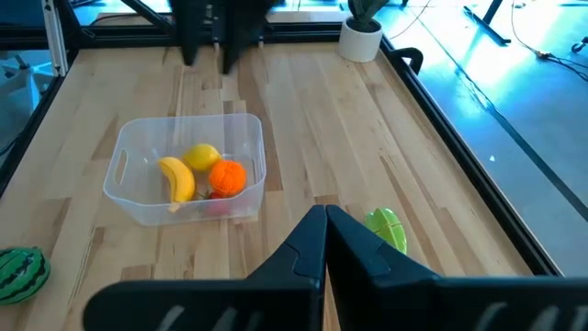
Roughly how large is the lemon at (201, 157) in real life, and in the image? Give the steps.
True size ≈ 4.4 cm
Endpoints: (192, 167), (213, 146)
Apparent size = sqrt((213 - 192)^2 + (167 - 146)^2) = 30 px
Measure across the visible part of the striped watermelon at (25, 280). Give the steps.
True size ≈ 5.5 cm
Endpoints: (25, 248), (25, 299)
Apparent size = 299 - 248 = 51 px
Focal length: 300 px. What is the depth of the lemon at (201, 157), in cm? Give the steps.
Distance from the camera = focal length * true size / apparent size = 300 * 4.4 / 30 = 44.0 cm
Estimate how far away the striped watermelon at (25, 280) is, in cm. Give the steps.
Distance from the camera = focal length * true size / apparent size = 300 * 5.5 / 51 = 32.4 cm
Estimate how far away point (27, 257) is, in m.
0.316
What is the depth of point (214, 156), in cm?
45.2
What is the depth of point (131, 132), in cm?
44.6
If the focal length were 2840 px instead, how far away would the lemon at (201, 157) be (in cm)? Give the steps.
Distance from the camera = focal length * true size / apparent size = 2840 * 4.4 / 30 = 416.5 cm
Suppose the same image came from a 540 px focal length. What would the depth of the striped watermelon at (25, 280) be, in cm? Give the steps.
Distance from the camera = focal length * true size / apparent size = 540 * 5.5 / 51 = 58.2 cm
